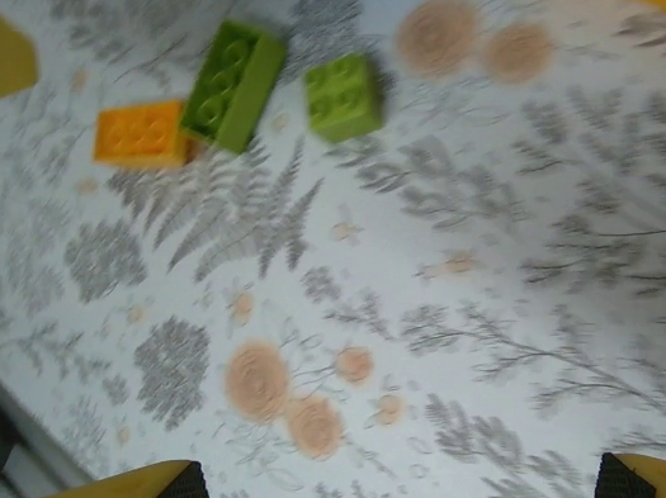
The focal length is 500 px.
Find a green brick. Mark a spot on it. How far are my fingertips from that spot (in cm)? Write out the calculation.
Where the fingertips would meet: pixel (402, 480), depth ~ 9.3 cm
Green brick: pixel (235, 83), depth ~ 25.5 cm
Ahead = object depth - fingertip depth = 25.5 - 9.3 = 16.2 cm
Right of the fingertips ~ -8.4 cm
Down from the fingertips ~ -14.4 cm
Distance = sqrt(ahead**2 + right**2 + down**2) = sqrt(16.2**2 + (-8.4)**2 + (-14.4)**2) = 23.2 cm
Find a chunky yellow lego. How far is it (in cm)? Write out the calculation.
Location: (140, 137)
Edge pixels: (136, 105), (143, 168)
Apparent size = sqrt((143 - 136)**2 + (168 - 105)**2) = 63 px
True size ~ 3.6 cm
Depth = focal length * true size / apparent size = 500 * 3.6 / 63 = 28.6 cm
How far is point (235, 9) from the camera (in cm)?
28.6
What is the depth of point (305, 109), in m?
0.262
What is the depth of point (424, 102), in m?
0.236
